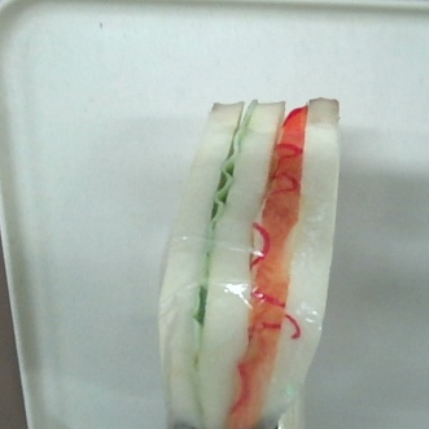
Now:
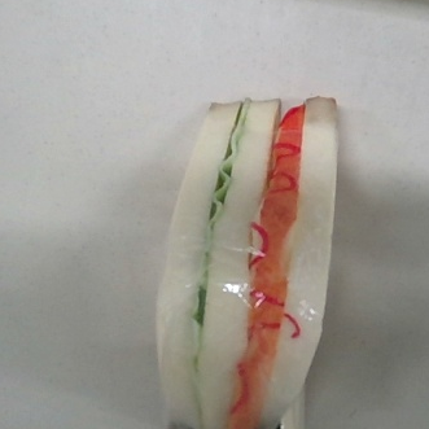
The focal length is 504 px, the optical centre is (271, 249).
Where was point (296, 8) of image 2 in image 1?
[363, 30]
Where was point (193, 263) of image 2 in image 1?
moved
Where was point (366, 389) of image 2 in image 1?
out of view
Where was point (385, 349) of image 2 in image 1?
out of view
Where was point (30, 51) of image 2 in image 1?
[159, 86]
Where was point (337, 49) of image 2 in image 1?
[397, 58]
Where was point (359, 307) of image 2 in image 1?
out of view
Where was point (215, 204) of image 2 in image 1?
moved
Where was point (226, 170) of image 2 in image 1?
moved
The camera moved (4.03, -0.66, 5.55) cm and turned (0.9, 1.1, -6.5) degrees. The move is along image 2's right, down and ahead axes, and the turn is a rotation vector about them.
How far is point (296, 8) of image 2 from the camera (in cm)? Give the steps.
In image 1: (363, 30)
Lens distortion: small
With the camera's turn undone = (363, 30) rotated by (-0.9, -1.1, 6.5) degrees = (376, 51)
Shift in x = 376 - 296 = 80 px
Pixels from centre = 376 - 271 = 105 px
Depth = (focal length × move right - pixels from centre × move ahead) / shift = (504 × 4.03 - 105 × 5.55) / 80 = (2031.12 - 582.75) / 80 = 1448.37 / 80 = 18.1 cm
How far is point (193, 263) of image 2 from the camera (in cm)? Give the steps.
In image 1: it moved, so can't triangulate
Estimated depth ≈ 13.5 cm
